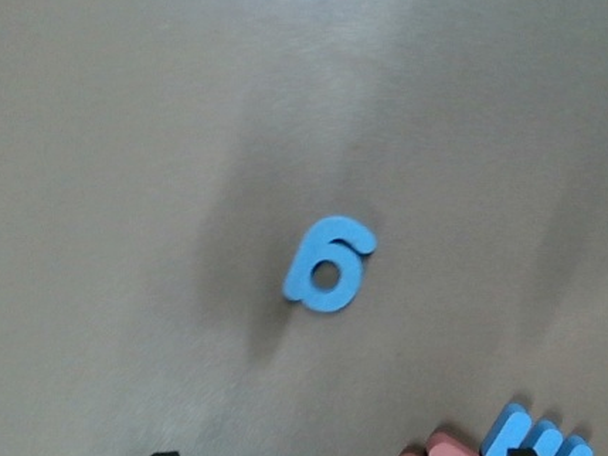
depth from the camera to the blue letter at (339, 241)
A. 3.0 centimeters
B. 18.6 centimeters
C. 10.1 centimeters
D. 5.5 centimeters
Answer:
B
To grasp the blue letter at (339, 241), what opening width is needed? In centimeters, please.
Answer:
2.3 centimeters
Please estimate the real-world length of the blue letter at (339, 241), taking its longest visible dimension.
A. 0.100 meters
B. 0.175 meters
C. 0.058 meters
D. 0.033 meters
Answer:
D
